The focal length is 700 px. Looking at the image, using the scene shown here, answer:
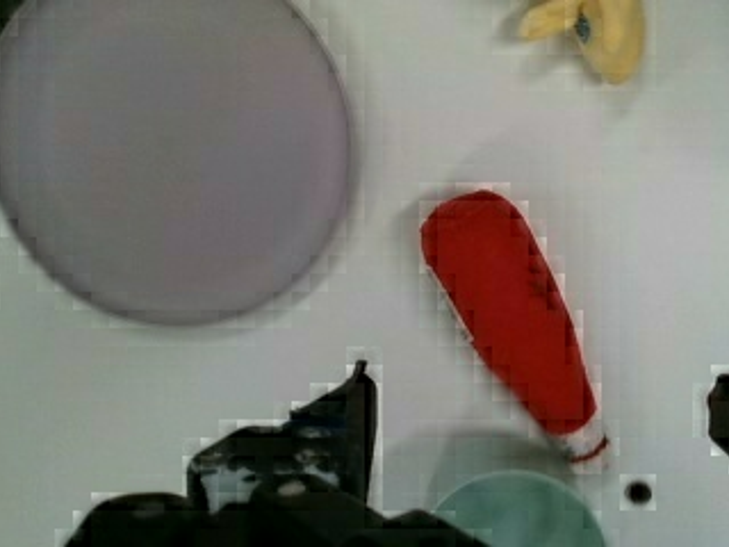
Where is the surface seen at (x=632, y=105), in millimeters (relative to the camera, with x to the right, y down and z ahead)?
(183, -115, 471)

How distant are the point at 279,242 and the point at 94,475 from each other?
0.191 meters

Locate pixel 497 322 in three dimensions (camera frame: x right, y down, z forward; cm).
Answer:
(8.4, 3.1, 44.2)

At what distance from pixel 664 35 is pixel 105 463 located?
18.41 inches

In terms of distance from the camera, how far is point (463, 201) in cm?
45.3

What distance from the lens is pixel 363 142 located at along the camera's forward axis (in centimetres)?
46.6

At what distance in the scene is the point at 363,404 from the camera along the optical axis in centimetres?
13.9

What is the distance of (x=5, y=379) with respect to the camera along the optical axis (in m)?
0.465

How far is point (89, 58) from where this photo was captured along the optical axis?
43.1 cm

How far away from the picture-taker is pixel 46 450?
0.466 m

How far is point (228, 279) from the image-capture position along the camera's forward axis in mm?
465

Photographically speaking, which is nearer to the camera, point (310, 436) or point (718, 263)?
point (310, 436)

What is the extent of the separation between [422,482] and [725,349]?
0.224 m

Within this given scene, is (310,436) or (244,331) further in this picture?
(244,331)

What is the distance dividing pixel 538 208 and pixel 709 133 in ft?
0.426

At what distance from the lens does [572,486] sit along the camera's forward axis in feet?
1.520

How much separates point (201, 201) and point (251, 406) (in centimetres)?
13.8

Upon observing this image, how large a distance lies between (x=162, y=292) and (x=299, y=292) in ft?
0.284

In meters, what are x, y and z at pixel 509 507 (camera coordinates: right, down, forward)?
(0.096, 0.155, 0.463)

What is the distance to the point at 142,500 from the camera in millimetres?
101
